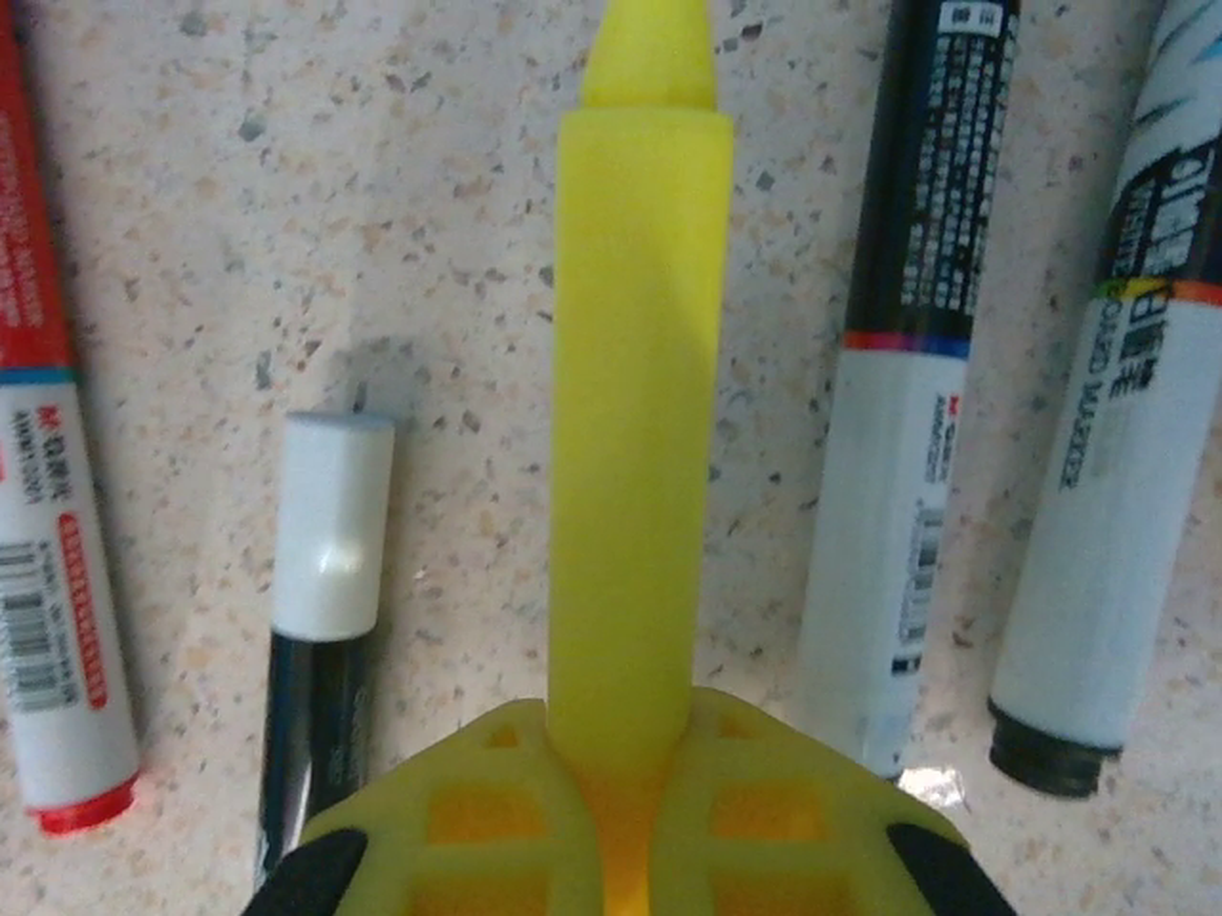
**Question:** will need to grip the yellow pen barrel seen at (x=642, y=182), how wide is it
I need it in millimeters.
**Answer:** approx. 14 millimeters

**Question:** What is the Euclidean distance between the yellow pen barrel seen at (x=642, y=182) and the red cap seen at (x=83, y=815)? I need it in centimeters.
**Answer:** approx. 13 centimeters

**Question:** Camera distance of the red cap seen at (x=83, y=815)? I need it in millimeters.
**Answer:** approx. 115 millimeters

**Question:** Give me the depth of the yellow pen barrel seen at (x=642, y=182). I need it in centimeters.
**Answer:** approx. 6 centimeters

